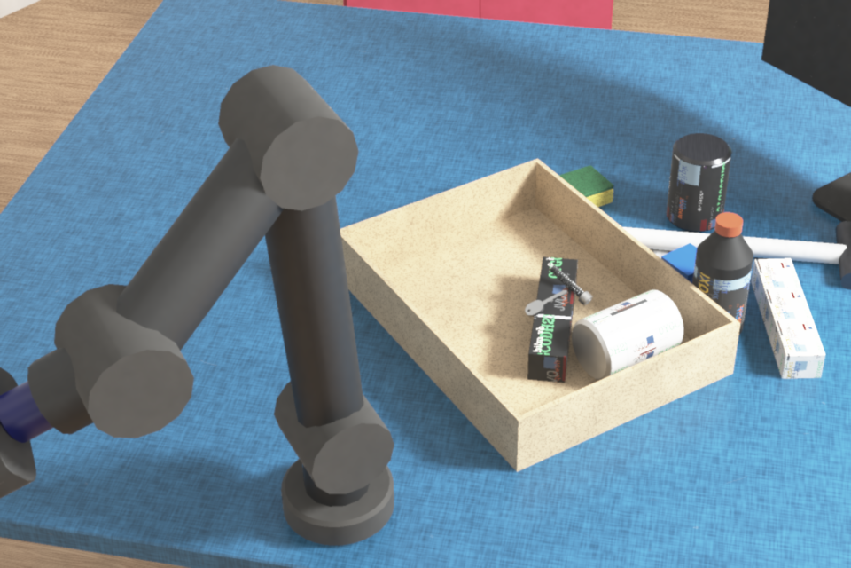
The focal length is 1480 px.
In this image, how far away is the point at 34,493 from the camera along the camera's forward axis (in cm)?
157.2

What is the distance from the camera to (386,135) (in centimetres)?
212.3

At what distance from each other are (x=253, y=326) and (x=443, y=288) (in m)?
0.240

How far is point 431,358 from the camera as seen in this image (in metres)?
1.686

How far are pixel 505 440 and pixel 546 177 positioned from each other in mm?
458

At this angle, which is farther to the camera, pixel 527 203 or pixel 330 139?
pixel 527 203

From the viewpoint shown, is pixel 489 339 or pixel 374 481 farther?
pixel 489 339

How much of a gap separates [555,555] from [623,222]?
58.9 centimetres

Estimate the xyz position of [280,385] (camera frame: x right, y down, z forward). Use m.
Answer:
(-0.167, 0.117, 1.702)

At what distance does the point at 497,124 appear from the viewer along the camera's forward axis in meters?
2.141

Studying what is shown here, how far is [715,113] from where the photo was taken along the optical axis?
7.077 ft

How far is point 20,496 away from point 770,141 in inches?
44.94

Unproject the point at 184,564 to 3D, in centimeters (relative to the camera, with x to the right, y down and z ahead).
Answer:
(-24.8, 28.9, 152.2)

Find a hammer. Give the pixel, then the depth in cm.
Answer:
[765, 247], 186.1 cm

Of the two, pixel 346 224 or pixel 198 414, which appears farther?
pixel 346 224

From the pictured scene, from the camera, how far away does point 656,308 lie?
1.683m

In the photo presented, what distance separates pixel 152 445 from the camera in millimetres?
1626

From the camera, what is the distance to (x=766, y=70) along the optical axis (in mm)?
2252
